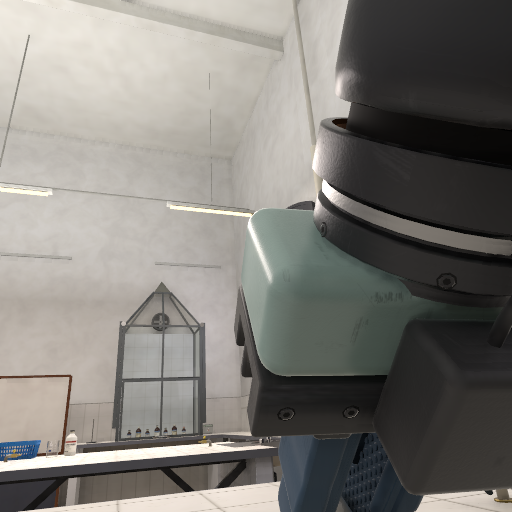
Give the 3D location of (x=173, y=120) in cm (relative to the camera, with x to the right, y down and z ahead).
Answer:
(-155.4, -255.3, 746.4)

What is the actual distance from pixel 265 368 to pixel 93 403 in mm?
6872

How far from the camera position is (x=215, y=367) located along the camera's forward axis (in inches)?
271.23

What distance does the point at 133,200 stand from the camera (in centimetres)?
761.5

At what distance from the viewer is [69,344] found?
6316 mm

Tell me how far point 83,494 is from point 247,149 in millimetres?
6167

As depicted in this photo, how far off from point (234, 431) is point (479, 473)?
7106 mm

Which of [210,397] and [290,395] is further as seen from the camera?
[210,397]

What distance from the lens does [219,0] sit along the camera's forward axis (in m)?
5.391

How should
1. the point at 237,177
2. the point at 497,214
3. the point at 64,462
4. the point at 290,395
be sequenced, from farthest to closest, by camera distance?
the point at 237,177 > the point at 64,462 > the point at 290,395 > the point at 497,214

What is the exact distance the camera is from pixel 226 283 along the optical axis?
7.556 metres

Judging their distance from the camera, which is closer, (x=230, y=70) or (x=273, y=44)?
(x=273, y=44)

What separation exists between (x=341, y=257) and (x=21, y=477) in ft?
8.341

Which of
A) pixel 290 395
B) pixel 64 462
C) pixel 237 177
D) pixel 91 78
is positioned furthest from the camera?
pixel 237 177

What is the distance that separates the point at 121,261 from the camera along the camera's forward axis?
7.089 metres

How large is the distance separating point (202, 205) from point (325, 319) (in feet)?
17.930

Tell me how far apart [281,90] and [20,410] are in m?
5.806

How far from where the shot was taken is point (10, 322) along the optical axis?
6.176 metres

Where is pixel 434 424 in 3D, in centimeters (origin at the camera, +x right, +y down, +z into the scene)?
(3.6, 3.4, 8.1)

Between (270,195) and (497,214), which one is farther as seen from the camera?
(270,195)

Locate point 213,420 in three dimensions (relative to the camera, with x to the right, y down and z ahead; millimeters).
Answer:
(-702, 2716, 6542)

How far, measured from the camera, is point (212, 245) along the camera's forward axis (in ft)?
25.498

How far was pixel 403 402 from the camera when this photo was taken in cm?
9.1
